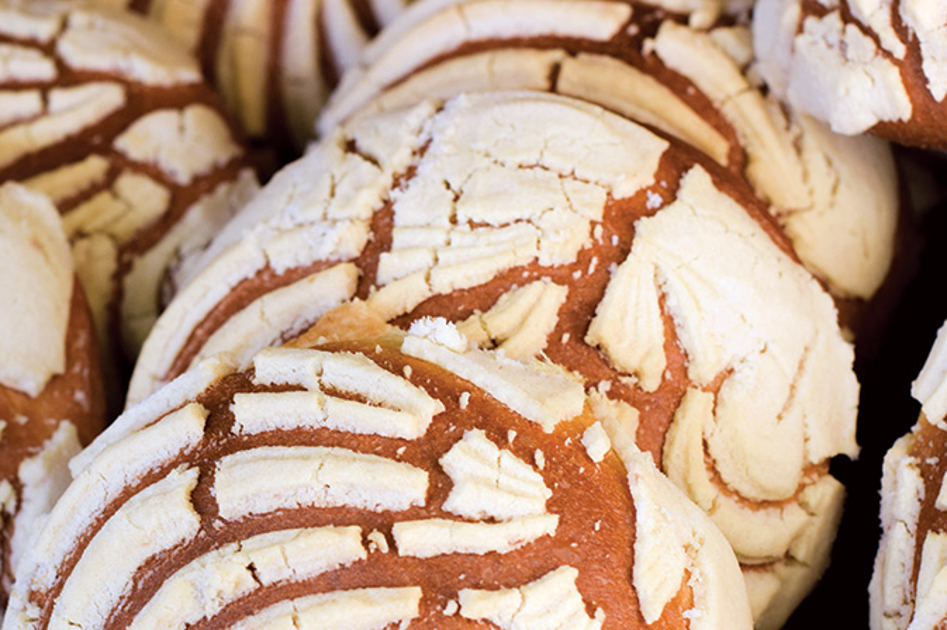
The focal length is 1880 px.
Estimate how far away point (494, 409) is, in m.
0.256
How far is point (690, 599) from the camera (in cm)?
25.4
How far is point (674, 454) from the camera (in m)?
0.280
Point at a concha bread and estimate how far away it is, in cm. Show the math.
Pixel: (564, 296)
Edge pixels: (272, 183), (852, 414)
Apparent span = sqrt((852 - 272)^2 + (414 - 183)^2) = 624 px
Physical span ≈ 9.5 cm
Depth = focal length * physical span / apparent span = 1880 * 9.5 / 624 = 28.6 cm
